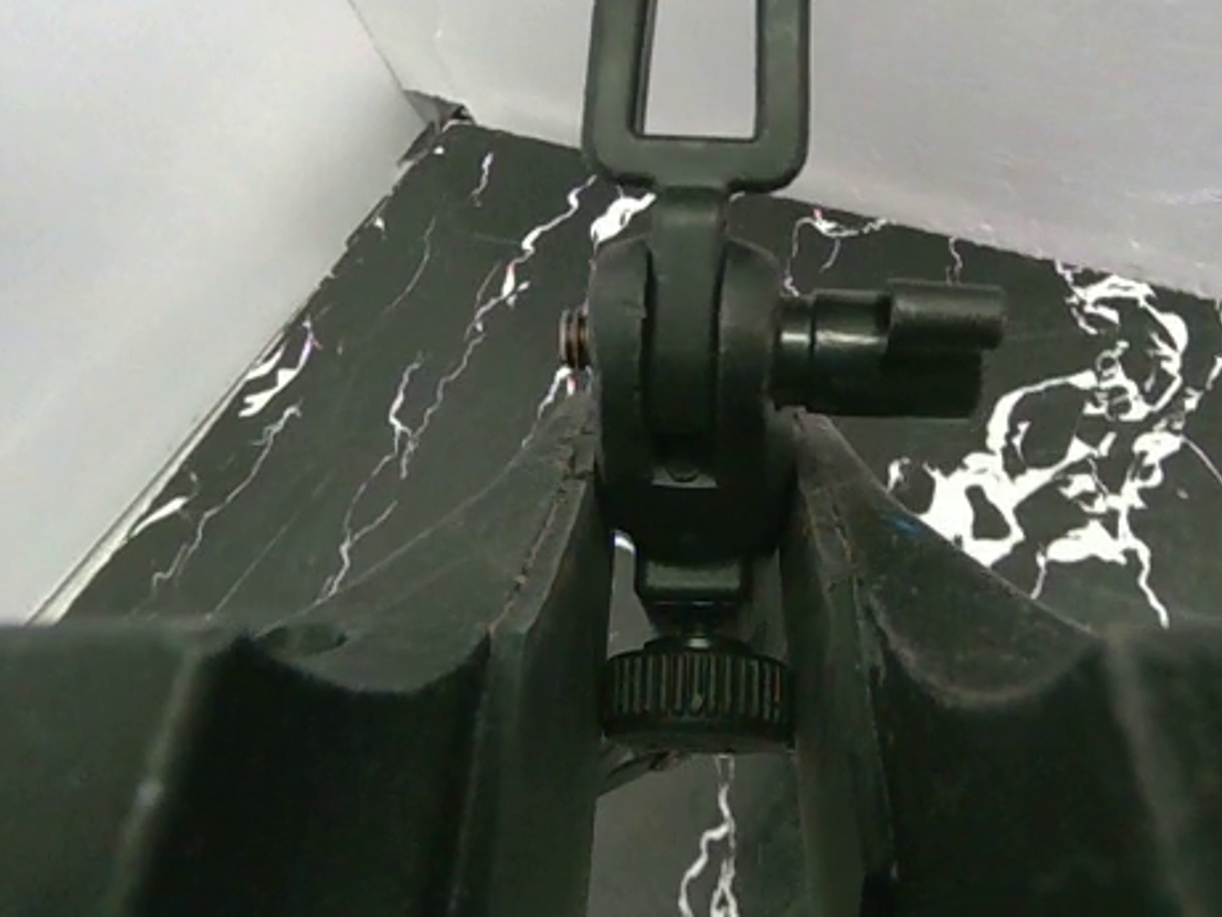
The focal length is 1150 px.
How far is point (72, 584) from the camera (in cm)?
35.7
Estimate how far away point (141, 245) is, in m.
0.40
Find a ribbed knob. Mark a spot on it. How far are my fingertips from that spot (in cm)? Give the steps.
Where the fingertips would meet: at (697, 428), depth: about 14.9 cm
Ribbed knob: at (693, 690), depth: about 11.8 cm
Ahead = object depth - fingertip depth = 11.8 - 14.9 = -3.1 cm
Right of the fingertips: about 0.0 cm
Down from the fingertips: about 2.3 cm
Straight-line distance = sqrt(ahead^2 + right^2 + down^2) = sqrt((-3.1)^2 + 0.0^2 + 2.3^2) = 3.9 cm
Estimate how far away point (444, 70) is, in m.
0.46
